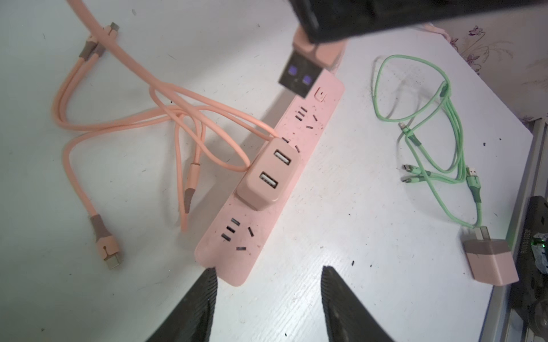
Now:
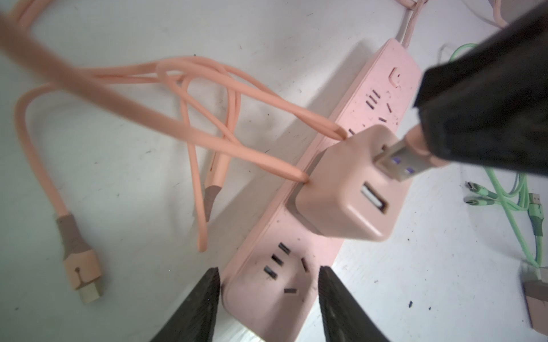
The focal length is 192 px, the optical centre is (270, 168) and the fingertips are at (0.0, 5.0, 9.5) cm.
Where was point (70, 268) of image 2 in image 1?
[100, 246]
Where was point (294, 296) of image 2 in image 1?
[244, 252]
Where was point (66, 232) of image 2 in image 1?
[96, 225]
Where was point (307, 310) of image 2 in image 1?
[253, 260]
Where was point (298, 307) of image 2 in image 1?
[247, 259]
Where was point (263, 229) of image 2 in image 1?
[219, 210]
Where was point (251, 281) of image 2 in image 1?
[212, 243]
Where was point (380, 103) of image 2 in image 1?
[307, 115]
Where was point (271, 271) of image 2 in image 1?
[226, 236]
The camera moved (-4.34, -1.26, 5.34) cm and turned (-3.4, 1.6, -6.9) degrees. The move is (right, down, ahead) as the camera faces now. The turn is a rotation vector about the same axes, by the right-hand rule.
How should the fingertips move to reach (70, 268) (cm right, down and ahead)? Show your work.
In image 1: (100, 246)
Lens distortion: small
With the camera's turn undone = (100, 246) rotated by (3.4, -1.6, 6.9) degrees = (86, 214)
Parallax in y = 214 − 268 = -54 px
Pixels from centre = 214 − 168 = 46 px
Depth = (focal length × move down − pixels from centre × move ahead) / parallax = (192 × (-1.26) − 46 × 5.34) / (-54) = (-241.92 − 245.64) / (-54) = -487.56 / (-54) = 9.0 cm
Right of the camera ≈ -9.4 cm
Down from the camera ≈ 4.4 cm
From the fingertips = (right, down, depth) − fingertips = (-9.4, 4.4, 9.0) − (0.0, 5.0, 9.5) = (-9.4, -0.6, -0.5) cm
Between the fingers? no
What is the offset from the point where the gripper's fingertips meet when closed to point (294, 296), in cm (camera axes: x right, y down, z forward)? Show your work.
In image 1: (244, 252)
Lens distortion: small
With the camera's turn undone = (244, 252) rotated by (3.4, -1.6, 6.9) degrees = (230, 235)
Parallax in x = 230 − 294 = -64 px
Pixels from centre = 230 − 270 = -40 px
Depth = (focal length × move right − pixels from centre × move ahead) / parallax = (192 × (-4.34) − (-40) × 5.34) / (-64) = (-833.28 − (-213.6)) / (-64) = -619.68 / (-64) = 9.7 cm
Right of the camera ≈ 1.2 cm
Down from the camera ≈ 6.0 cm
From the fingertips = (right, down, depth) − fingertips = (1.2, 6.0, 9.7) − (0.0, 5.0, 9.5) = (1.2, 1.0, 0.2) cm
Between the fingers? yes
